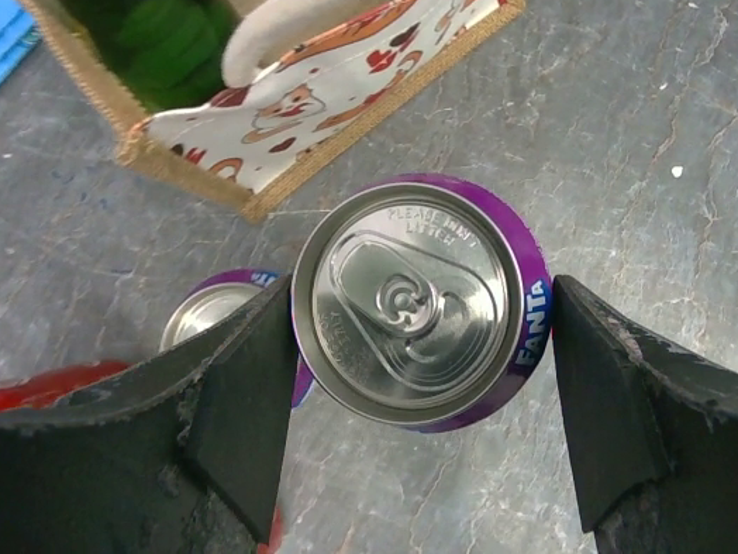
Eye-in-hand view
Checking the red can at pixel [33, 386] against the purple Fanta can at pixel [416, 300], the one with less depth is the purple Fanta can.
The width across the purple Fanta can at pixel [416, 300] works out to 6.1cm.
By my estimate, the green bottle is 21.7cm from the camera.
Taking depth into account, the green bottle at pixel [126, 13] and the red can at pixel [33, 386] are 16.5cm apart.
